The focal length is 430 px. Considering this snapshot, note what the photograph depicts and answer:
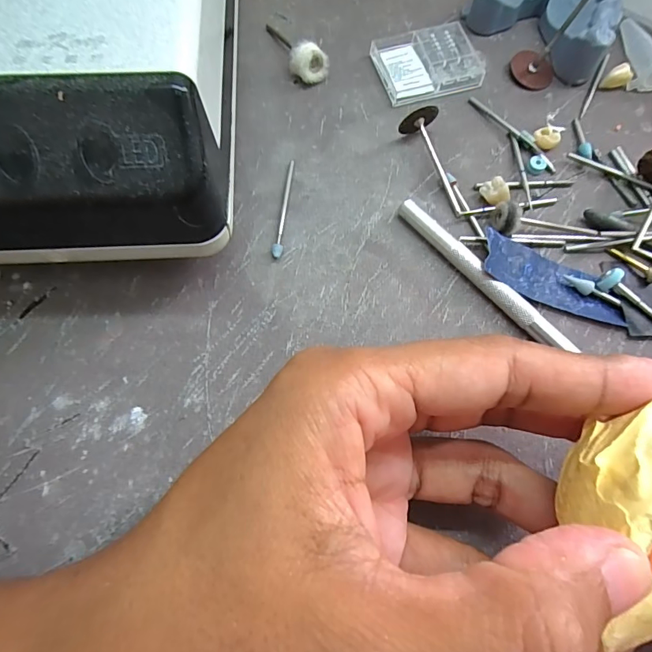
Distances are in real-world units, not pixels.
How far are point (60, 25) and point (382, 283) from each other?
0.409 ft

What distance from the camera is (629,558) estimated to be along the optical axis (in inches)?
3.02

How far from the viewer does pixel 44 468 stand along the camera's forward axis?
5.66 inches

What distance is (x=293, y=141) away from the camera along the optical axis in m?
0.19

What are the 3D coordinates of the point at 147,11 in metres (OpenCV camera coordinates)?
(-0.049, -0.086, 0.118)

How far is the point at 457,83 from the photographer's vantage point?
199mm

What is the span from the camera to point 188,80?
11.4 cm

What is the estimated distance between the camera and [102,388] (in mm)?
152

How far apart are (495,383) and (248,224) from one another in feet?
0.38

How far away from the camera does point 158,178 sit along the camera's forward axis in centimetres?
11.9

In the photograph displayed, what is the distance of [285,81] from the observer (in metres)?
0.20

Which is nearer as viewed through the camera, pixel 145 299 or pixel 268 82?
pixel 145 299

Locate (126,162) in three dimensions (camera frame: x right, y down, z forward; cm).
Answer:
(-5.4, -4.4, 11.6)

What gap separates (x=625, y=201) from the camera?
183 millimetres

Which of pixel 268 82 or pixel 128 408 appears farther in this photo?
pixel 268 82

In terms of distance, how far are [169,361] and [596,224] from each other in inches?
6.92

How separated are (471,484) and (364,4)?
22.6 cm

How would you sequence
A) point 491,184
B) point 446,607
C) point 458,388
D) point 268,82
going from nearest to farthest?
point 446,607 → point 458,388 → point 491,184 → point 268,82

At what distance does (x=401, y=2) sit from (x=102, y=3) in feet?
0.52

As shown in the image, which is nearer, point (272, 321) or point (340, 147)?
point (272, 321)

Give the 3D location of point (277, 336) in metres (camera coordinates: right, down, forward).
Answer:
(-0.018, 0.004, 0.161)

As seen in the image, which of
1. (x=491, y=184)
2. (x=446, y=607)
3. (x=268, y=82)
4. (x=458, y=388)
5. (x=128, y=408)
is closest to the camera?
(x=446, y=607)

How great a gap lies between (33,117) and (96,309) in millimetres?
70
